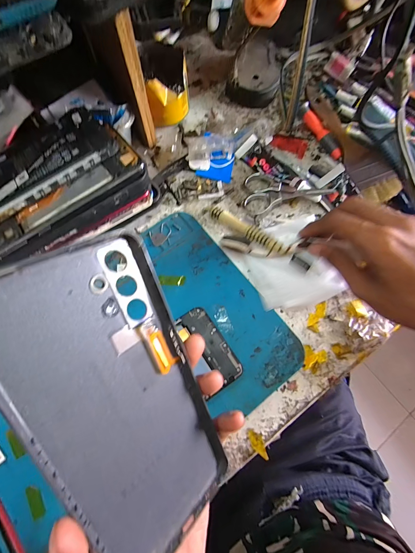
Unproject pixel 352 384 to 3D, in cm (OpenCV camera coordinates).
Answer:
(63.1, 46.8, 113.3)

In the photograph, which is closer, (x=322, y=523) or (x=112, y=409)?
(x=112, y=409)

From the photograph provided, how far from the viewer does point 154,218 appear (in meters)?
0.284

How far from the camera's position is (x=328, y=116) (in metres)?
0.312

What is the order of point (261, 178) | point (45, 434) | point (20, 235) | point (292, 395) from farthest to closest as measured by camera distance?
point (261, 178) → point (292, 395) → point (20, 235) → point (45, 434)

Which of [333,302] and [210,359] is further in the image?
[333,302]

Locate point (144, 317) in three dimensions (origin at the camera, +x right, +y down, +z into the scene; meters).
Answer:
(-0.032, 0.021, 0.134)

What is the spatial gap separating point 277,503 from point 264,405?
260 mm

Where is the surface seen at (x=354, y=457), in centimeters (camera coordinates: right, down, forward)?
(23.5, 28.9, 41.8)

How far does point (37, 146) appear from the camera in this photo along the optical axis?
22.1 centimetres

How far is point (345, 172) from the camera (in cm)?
28.1

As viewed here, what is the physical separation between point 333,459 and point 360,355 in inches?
11.19

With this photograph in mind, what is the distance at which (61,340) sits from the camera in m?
0.107

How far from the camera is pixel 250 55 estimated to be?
1.089 feet

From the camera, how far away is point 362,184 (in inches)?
10.98

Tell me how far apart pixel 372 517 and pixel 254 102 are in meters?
0.558

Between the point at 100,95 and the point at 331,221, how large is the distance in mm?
249

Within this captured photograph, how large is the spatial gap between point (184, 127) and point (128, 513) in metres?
0.355

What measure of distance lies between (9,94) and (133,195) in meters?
0.152

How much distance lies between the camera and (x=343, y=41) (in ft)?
1.186

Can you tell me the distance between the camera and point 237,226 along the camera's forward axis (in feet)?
0.880

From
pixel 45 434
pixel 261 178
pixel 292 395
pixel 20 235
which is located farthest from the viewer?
pixel 261 178
